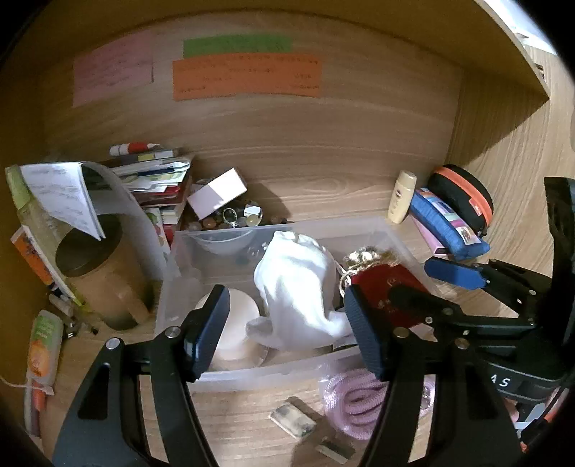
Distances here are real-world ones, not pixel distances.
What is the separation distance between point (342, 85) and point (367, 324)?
321mm

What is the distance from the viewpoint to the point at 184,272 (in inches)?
8.49

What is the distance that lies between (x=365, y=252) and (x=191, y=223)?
21.2 centimetres

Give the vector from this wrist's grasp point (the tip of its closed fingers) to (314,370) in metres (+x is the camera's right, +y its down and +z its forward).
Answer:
(0.023, 0.080, 0.027)

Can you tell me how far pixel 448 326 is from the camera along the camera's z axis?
0.290ft

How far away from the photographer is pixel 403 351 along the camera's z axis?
0.060 metres

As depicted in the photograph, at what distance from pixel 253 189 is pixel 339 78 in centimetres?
22.0

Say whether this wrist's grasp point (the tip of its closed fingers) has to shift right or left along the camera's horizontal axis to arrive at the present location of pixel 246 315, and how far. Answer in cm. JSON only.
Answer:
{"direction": "left", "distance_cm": 3.2}

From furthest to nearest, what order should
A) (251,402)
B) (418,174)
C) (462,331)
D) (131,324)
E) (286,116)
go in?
(418,174) > (286,116) > (131,324) > (251,402) > (462,331)

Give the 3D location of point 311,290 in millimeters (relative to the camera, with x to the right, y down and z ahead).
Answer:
(17, 41, 153)

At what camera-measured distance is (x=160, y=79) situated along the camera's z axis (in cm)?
20.5

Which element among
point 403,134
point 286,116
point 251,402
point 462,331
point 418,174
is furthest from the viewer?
point 418,174

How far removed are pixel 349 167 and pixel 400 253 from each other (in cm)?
18.9

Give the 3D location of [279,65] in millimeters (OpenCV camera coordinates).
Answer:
(-10, -225, 235)

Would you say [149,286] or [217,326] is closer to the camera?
[217,326]

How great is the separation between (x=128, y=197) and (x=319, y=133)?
27.3cm

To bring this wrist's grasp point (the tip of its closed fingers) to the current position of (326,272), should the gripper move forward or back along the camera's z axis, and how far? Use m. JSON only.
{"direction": "forward", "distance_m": 0.038}

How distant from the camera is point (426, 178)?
405mm

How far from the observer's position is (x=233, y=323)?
0.506 feet

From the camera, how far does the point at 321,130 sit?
30.9cm

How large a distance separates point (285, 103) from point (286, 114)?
1.6 centimetres

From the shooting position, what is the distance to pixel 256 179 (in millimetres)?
334

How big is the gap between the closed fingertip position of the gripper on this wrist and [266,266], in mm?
39

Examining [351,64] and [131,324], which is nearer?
[131,324]

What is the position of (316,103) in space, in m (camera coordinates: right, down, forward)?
(0.042, -0.189, 0.280)

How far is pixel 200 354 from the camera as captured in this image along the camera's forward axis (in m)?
0.068
